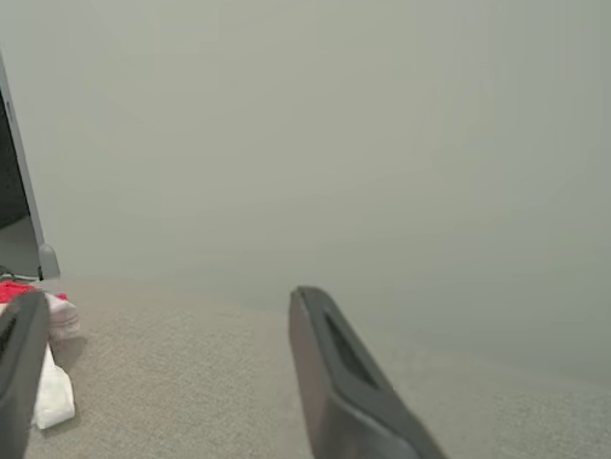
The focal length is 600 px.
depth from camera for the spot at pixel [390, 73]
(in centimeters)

65.0 cm

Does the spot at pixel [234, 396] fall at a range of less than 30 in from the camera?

yes

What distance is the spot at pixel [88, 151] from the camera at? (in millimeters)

895 mm

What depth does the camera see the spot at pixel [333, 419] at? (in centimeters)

8.7 cm

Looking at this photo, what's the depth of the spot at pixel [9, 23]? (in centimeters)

87.3 cm

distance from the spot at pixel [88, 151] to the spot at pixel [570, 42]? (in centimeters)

64.6 cm

